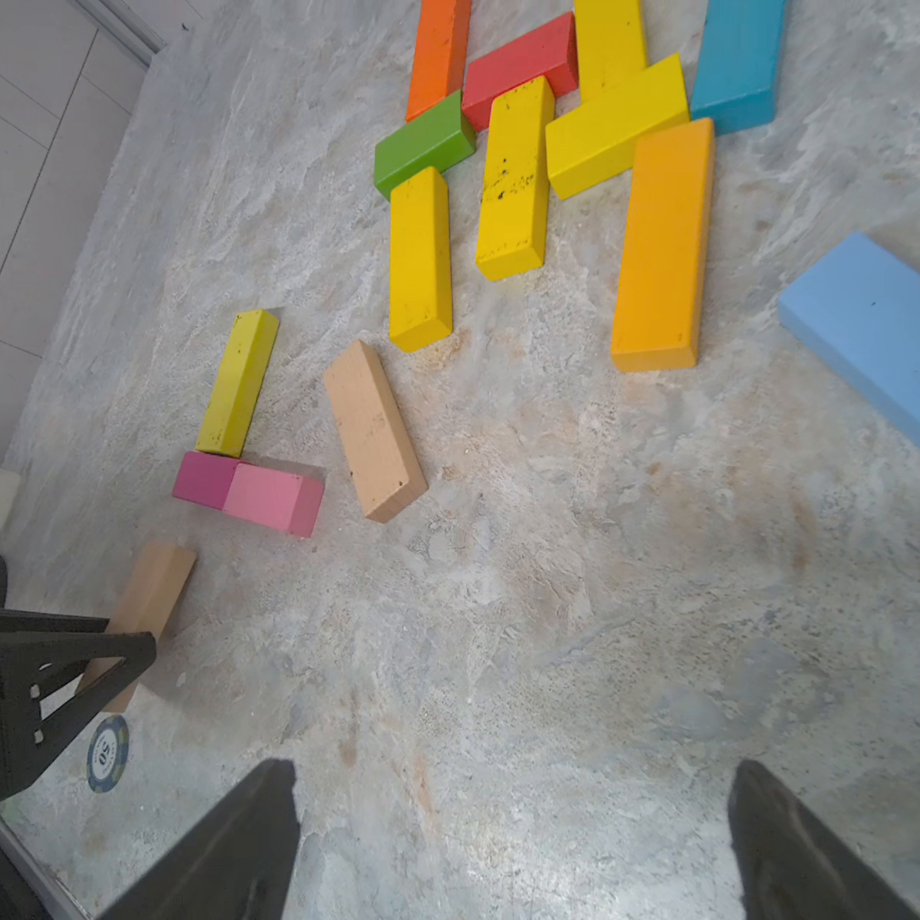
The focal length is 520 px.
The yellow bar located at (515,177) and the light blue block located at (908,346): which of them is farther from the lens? The yellow bar.
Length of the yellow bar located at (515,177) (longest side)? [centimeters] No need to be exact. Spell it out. Nine centimetres.
